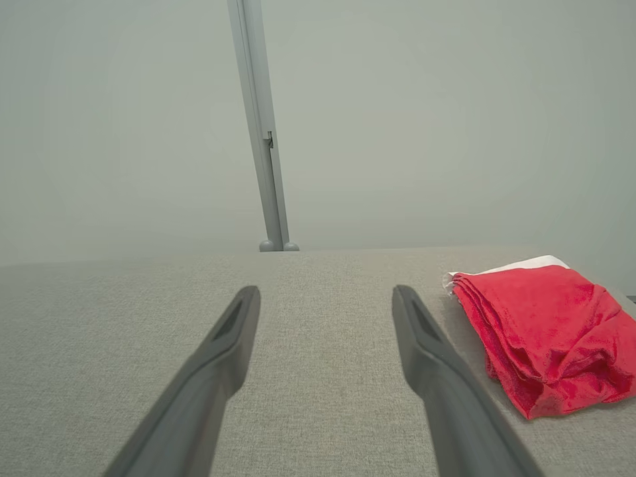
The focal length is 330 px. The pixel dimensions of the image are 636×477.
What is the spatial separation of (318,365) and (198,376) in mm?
228

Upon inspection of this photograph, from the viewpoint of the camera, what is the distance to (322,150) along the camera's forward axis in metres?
0.73

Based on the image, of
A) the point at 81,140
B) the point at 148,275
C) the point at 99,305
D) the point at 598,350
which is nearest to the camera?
the point at 598,350

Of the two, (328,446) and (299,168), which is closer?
(328,446)

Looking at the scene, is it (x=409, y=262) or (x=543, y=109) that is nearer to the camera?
(x=409, y=262)

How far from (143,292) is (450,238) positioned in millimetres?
660

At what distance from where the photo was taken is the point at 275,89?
684mm

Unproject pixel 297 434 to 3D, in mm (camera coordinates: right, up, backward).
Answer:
(-15, -142, -225)

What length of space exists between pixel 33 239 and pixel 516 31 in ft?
4.10

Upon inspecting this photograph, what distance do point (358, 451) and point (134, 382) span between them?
20.0 centimetres

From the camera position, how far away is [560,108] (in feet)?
2.13

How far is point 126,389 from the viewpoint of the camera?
0.27 m

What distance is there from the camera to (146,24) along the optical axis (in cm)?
66.4

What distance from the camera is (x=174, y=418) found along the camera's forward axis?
0.06 meters

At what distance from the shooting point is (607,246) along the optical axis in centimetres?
76.0

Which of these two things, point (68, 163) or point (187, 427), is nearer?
point (187, 427)

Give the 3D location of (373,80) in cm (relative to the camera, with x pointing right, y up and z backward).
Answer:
(10.7, 30.7, -66.0)

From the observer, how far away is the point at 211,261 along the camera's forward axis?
489 millimetres

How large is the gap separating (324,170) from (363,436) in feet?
1.97

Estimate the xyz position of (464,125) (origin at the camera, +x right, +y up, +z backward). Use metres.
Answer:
(0.297, 0.229, -0.680)

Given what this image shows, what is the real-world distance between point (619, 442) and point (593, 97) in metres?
0.68

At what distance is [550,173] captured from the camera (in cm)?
70.3

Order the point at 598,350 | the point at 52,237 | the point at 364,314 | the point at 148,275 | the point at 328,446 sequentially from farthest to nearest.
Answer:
the point at 52,237
the point at 148,275
the point at 364,314
the point at 598,350
the point at 328,446
